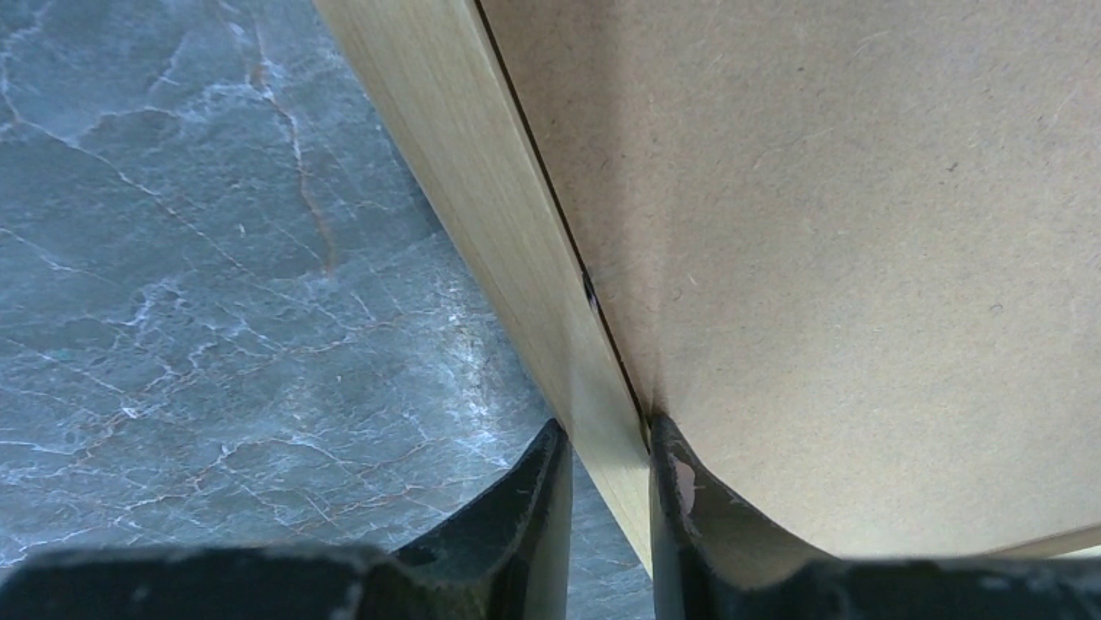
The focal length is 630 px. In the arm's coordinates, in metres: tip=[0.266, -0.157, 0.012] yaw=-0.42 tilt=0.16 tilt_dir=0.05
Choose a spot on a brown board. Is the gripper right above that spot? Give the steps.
Brown board: at (887, 189)
Where the gripper would land: (608, 419)
Gap right in the image: about 0.051 m
Gap up in the image: about 0.060 m
Image right, in the arm's axes = (cos(yaw), sin(yaw)) = (cos(-0.42), sin(-0.42)) = (0.913, -0.408)
Image up, in the arm's axes = (-sin(yaw), cos(yaw)) = (0.408, 0.913)
Move = gap right * image right + gap up * image up = 0.051 * (0.913, -0.408) + 0.060 * (0.408, 0.913) = (0.071, 0.034) m
New position = tip + move = (0.266, -0.157) + (0.071, 0.034) = (0.337, -0.123) m
Distance to move = sqrt(0.071^2 + 0.034^2) = 0.079 m
Lined up (within 0.02 m)? 0.079 >= 0.02, so no
